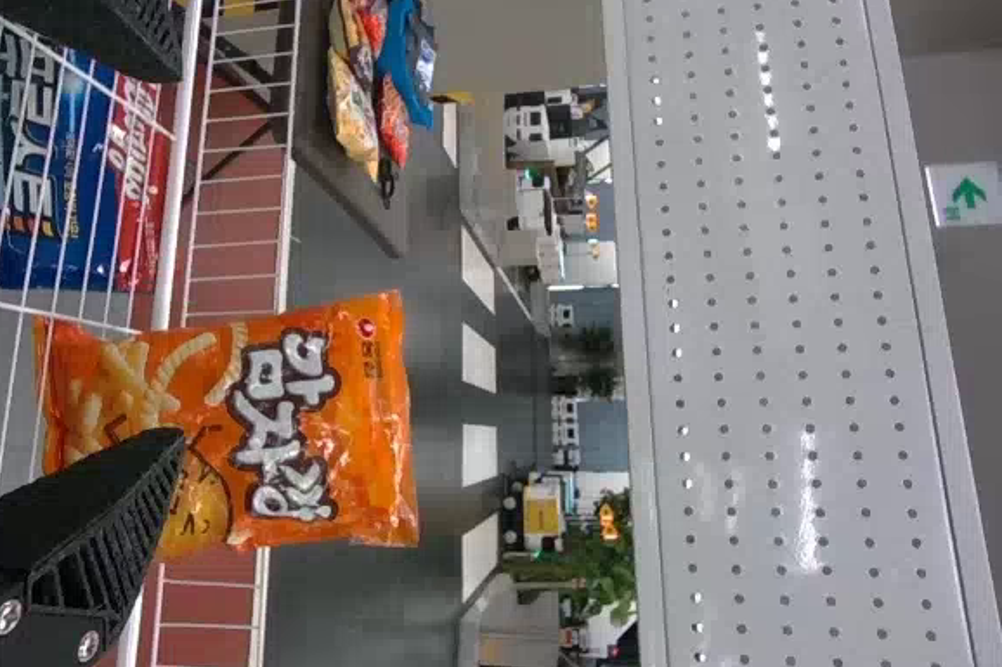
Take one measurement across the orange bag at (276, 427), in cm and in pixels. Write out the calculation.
True size ≈ 21.5 cm
Edge pixels: (47, 443), (407, 418)
Apparent size = √((407 − 47)² + (443 − 418)²) = 361 px
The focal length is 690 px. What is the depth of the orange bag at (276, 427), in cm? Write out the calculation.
Depth = focal length × true size / apparent size = 690 × 21.5 / 361 = 41.1 cm
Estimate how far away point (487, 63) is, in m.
2.40
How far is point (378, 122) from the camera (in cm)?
159.9
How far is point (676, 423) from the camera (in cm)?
42.4
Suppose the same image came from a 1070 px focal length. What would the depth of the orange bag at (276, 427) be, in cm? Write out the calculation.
Depth = focal length × true size / apparent size = 1070 × 21.5 / 361 = 63.7 cm
